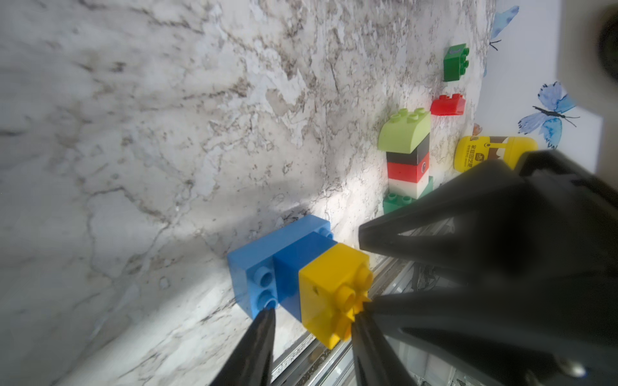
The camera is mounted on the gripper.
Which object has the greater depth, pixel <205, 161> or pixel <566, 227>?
Pixel <205, 161>.
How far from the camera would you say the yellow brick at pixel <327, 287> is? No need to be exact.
Approx. 9 cm.
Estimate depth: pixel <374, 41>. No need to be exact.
Approx. 18 cm.
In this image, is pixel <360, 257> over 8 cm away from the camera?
Yep.
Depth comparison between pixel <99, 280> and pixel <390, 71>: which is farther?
Pixel <390, 71>.
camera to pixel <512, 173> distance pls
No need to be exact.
Approx. 9 cm.
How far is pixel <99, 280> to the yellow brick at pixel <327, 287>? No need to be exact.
Approx. 9 cm.
